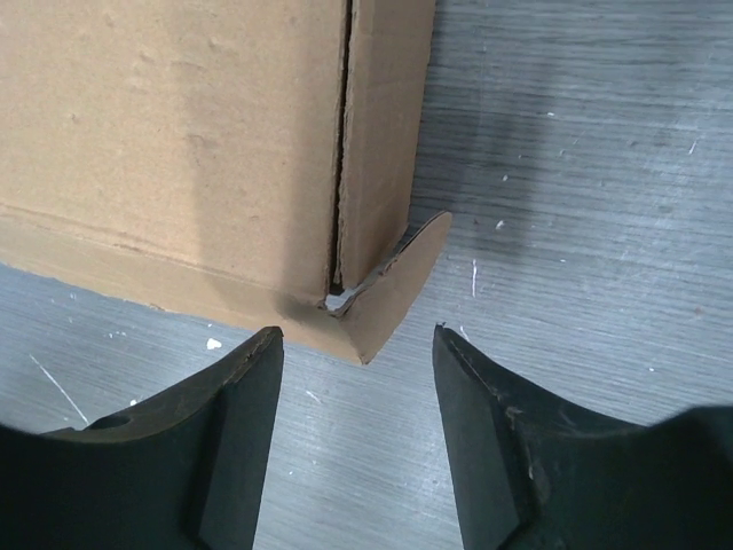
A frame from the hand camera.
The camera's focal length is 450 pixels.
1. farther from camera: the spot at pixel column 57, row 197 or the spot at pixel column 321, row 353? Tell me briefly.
The spot at pixel column 321, row 353, it's more distant.
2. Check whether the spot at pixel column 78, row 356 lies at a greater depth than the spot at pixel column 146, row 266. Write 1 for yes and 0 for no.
1
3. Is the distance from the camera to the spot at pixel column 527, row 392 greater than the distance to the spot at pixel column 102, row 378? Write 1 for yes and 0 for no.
0
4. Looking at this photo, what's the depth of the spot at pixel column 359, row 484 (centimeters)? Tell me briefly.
Around 26.2 centimeters.
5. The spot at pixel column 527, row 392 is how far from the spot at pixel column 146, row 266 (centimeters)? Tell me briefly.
~12.4 centimeters
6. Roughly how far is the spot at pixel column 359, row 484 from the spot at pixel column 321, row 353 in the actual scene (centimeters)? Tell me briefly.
They're about 9.0 centimeters apart.
